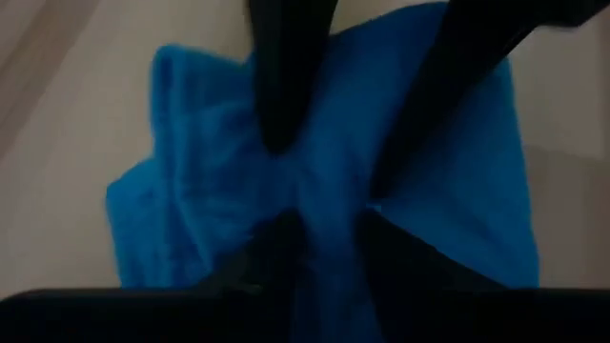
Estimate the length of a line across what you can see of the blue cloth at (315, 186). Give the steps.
Actual span ≈ 15.2 cm
Endpoints: (110, 220), (522, 153)
Span in the image = √((522 - 110)² + (220 - 153)²) = 417 px
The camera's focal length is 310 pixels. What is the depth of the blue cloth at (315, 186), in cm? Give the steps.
Distance from the camera = focal length × actual span / span in the image = 310 × 15.2 / 417 = 11.3 cm
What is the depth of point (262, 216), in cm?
10.9
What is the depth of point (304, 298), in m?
0.103
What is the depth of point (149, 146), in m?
0.127
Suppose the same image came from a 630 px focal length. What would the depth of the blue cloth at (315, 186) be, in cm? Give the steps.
Distance from the camera = focal length × actual span / span in the image = 630 × 15.2 / 417 = 23.0 cm
